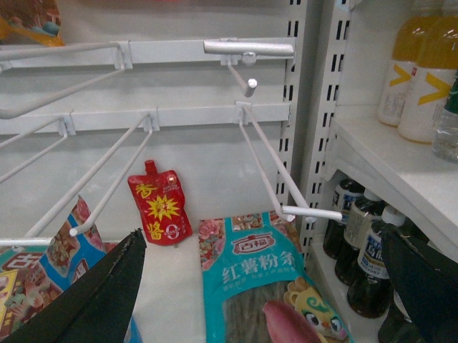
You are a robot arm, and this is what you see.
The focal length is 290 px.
1. How far left/right, up/down and in/out from the fingertips is the noodle packet @ (261, 298) in mm? Reply in plain English.
The move is 29 millimeters right, 289 millimeters down and 194 millimeters forward.
